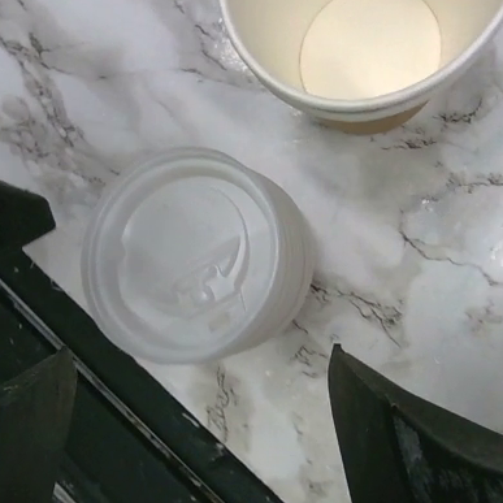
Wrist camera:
> Hauling the paper cup located at (373, 44) over to the lid located at (198, 252), which side of the paper cup located at (373, 44) is the leading side, left or right?
A: left B: right
A: left
> Does a rightward nudge carry the paper cup located at (373, 44) away from the centre or toward the centre of the image?
A: away from the centre B: toward the centre
A: away from the centre
